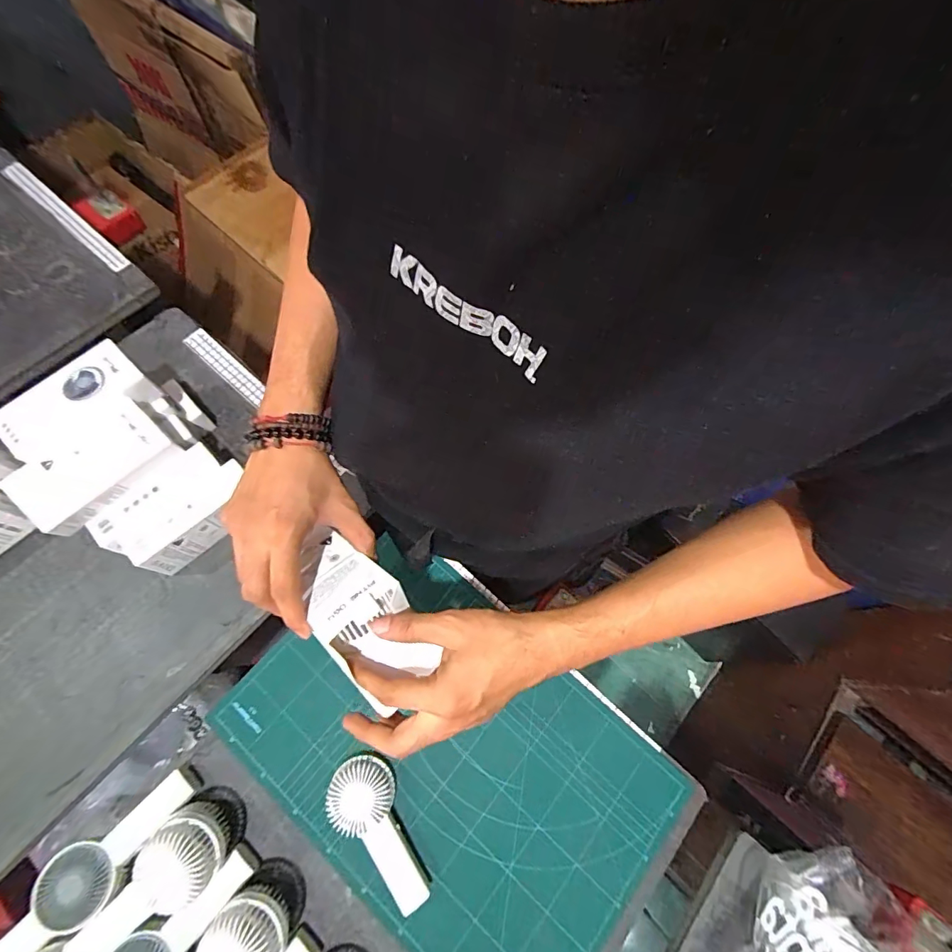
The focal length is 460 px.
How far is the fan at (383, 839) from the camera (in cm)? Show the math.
Opposite edges: (353, 755), (405, 917)
Actual size ≈ 16.9 cm
Apparent size = √((405 − 353)² + (917 − 755)²) = 170 px
Distance from the camera = focal length × actual size / apparent size = 460 × 16.9 / 170 = 45.7 cm
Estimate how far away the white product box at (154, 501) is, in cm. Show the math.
Opposite edges: (122, 556), (236, 461)
Actual size ≈ 17.7 cm
Apparent size = √((236 − 122)² + (556 − 461)²) = 148 px
Distance from the camera = focal length × actual size / apparent size = 460 × 17.7 / 148 = 55.0 cm
